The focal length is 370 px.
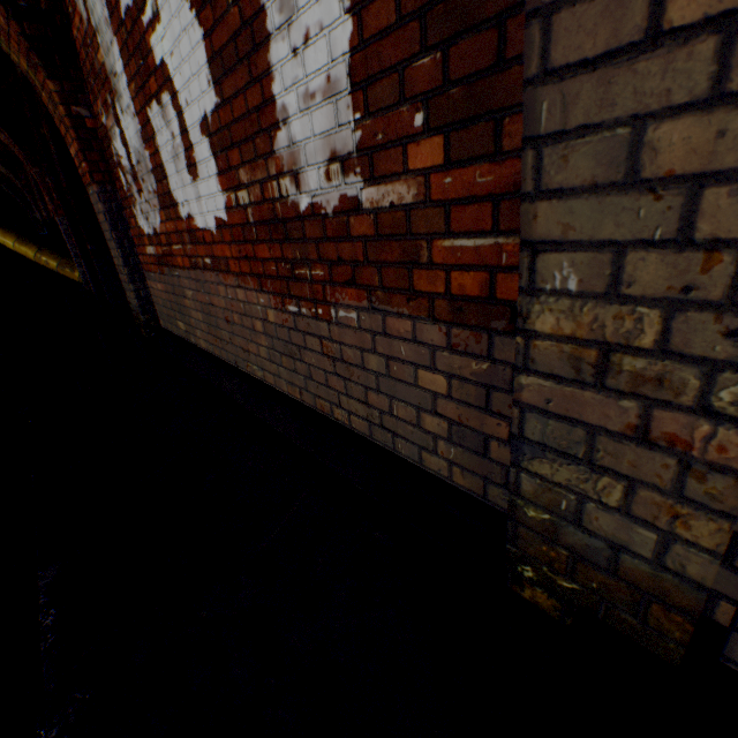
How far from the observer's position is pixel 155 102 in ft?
7.95

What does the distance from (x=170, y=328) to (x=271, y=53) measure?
342 cm

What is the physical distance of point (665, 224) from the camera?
586 mm

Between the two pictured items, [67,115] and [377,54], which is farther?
[67,115]

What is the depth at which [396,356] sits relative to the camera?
4.81 feet

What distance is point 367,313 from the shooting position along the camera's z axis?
151cm

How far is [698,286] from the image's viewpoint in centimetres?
58

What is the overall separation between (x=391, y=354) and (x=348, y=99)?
0.89m

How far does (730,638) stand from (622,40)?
1170 mm

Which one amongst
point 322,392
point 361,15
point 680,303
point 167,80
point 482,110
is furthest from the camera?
point 167,80

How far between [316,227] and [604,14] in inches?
46.3

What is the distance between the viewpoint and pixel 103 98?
10.7 feet

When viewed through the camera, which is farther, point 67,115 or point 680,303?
point 67,115

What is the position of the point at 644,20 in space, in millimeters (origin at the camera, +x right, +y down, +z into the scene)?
(392, -498, 526)

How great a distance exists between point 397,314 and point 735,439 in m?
0.97

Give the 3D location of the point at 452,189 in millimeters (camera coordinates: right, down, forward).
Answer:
(238, -511, 1051)

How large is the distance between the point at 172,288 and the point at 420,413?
3138 mm

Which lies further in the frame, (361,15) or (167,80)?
(167,80)

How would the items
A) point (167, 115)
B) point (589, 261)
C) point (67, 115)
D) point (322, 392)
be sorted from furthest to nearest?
point (67, 115)
point (167, 115)
point (322, 392)
point (589, 261)

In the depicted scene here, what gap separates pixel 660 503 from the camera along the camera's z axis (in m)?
0.73

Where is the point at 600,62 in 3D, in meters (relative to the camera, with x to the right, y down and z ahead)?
(0.36, -0.48, 0.58)

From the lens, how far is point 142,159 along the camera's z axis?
299cm

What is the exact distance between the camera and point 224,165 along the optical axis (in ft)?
6.57
